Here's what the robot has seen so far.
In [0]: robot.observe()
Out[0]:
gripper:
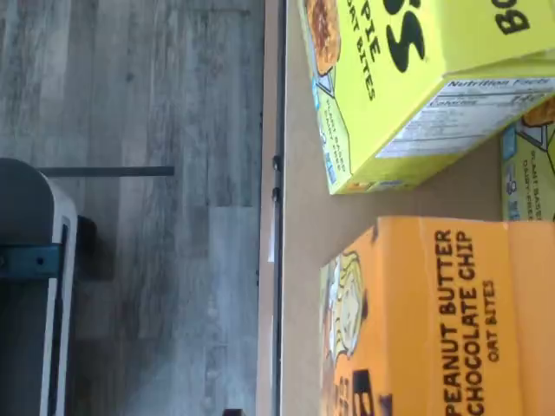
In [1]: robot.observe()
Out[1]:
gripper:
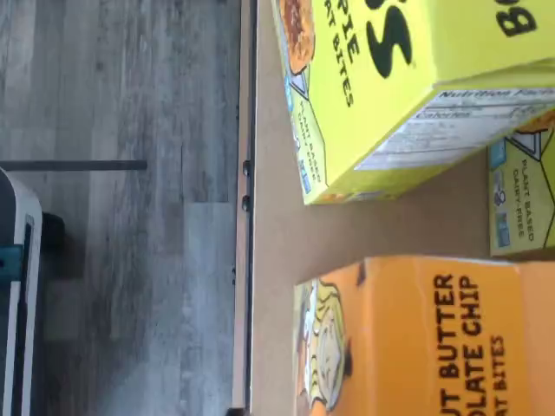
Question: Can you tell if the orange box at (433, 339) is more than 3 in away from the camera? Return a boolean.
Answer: True

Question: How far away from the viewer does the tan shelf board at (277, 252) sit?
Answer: Approximately 10.5 in

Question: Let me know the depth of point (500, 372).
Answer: Approximately 4.5 in

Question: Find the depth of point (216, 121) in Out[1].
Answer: Approximately 40.5 in

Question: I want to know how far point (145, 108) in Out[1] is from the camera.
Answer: Approximately 40.1 in

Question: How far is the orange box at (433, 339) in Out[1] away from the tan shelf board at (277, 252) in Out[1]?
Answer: Approximately 6.2 in

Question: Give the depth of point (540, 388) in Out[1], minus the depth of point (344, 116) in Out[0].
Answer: -5.3 in

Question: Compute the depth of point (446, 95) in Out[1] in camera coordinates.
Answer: Approximately 5.2 in

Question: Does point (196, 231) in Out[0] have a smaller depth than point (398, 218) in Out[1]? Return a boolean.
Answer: False

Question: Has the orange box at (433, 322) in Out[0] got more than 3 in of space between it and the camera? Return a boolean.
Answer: True

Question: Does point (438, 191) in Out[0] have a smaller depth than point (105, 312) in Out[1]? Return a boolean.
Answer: True

